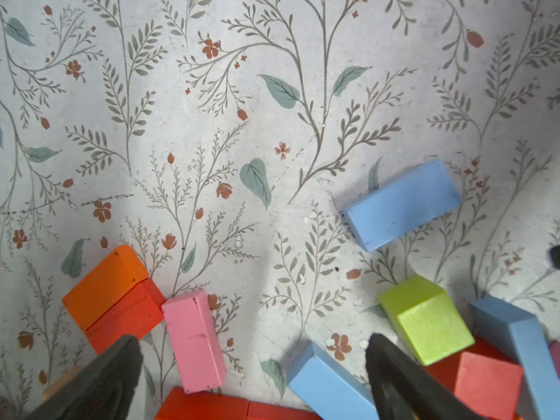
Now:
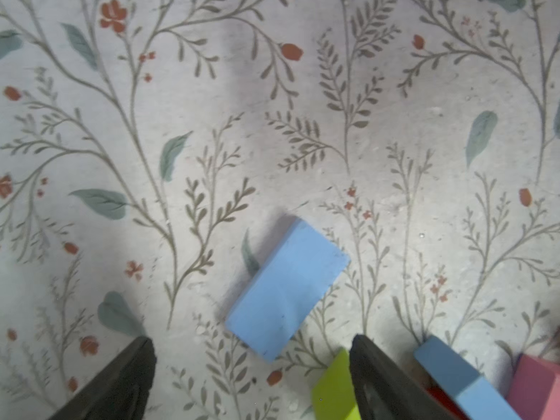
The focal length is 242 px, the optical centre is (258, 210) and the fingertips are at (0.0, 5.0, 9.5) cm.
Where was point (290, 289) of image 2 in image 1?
[407, 205]
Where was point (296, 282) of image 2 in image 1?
[413, 203]
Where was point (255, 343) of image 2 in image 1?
[363, 232]
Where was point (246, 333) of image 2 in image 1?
[360, 222]
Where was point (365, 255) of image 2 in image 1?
[464, 213]
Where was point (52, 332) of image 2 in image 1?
[201, 169]
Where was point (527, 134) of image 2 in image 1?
out of view
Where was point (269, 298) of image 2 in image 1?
[385, 207]
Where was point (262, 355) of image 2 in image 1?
[363, 245]
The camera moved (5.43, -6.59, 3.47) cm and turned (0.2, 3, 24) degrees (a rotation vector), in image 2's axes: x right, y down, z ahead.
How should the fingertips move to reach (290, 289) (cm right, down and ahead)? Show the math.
Match in image 1: (407, 205)
Lens distortion: small
Without the rotation = (407, 205) rotated by (-0.2, -3, -24) degrees = (376, 150)
Parallax in y = 150 − 289 = -139 px
Pixels from centre = 150 − 210 = -60 px
Depth = (focal length × move down − pixels from centre × move ahead) / parallax = (242 × (-6.59) − (-60) × 3.47) / (-139) = (-1594.78 − (-208.2)) / (-139) = -1386.58 / (-139) = 10.0 cm
Right of the camera ≈ 1.3 cm
Down from the camera ≈ 3.0 cm
From the fingertips = (right, down, depth) − fingertips = (1.3, 3.0, 10.0) − (0.0, 5.0, 9.5) = (1.3, -2.0, 0.5) cm
Between the fingers? maybe
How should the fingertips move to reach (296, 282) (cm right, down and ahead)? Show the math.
Match in image 1: (413, 203)
Lens distortion: small
Without the rotation = (413, 203) rotated by (-0.2, -3, -24) degrees = (381, 146)
Parallax in y = 146 − 282 = -136 px
Pixels from centre = 146 − 210 = -64 px
Depth = (focal length × move down − pixels from centre × move ahead) / parallax = (242 × (-6.59) − (-64) × 3.47) / (-136) = (-1594.78 − (-222.08)) / (-136) = -1372.7 / (-136) = 10.1 cm
Right of the camera ≈ 1.6 cm
Down from the camera ≈ 2.8 cm
From the fingertips = (right, down, depth) − fingertips = (1.6, 2.8, 10.1) − (0.0, 5.0, 9.5) = (1.6, -2.2, 0.6) cm
Between the fingers? no
